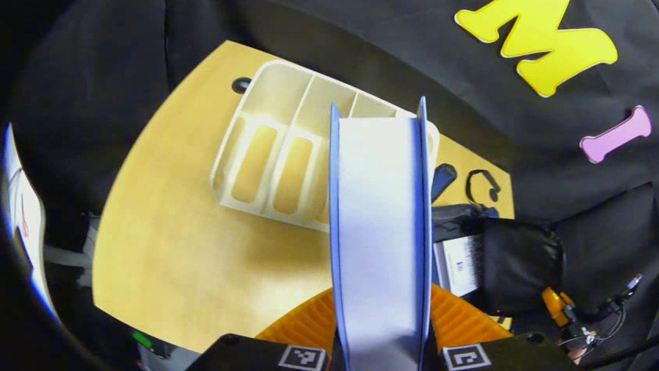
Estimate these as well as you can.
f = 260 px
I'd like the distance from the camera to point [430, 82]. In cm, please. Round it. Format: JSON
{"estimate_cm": 51}
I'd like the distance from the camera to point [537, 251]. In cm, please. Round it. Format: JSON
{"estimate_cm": 36}
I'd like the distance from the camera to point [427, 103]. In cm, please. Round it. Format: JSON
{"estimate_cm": 58}
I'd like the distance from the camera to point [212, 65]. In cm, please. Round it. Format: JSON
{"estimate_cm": 47}
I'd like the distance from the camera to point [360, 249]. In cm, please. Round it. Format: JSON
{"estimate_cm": 10}
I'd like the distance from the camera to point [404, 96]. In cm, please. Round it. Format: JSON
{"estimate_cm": 58}
